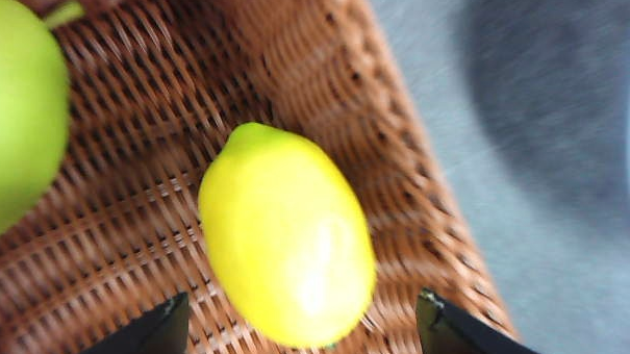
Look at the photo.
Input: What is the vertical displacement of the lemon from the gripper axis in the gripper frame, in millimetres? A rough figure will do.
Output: 12 millimetres up
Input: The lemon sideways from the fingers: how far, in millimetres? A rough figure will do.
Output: 5 millimetres left
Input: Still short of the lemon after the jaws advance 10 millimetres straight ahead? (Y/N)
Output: Y
